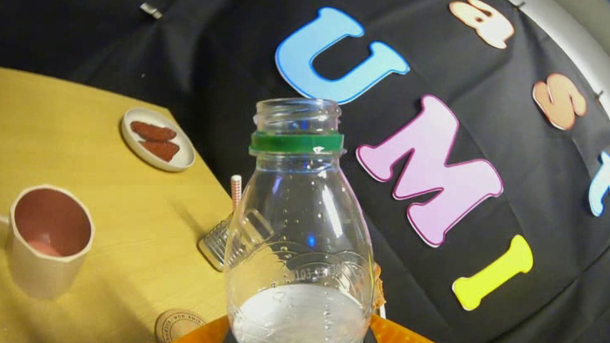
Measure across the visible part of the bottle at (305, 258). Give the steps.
Physical size ≈ 5.8 cm
Endpoints: (222, 266), (371, 253)
Apparent size = √((371 − 222)² + (266 − 253)²) = 150 px
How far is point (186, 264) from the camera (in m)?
0.366
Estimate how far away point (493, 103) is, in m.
0.586
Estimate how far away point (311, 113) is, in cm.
8.8
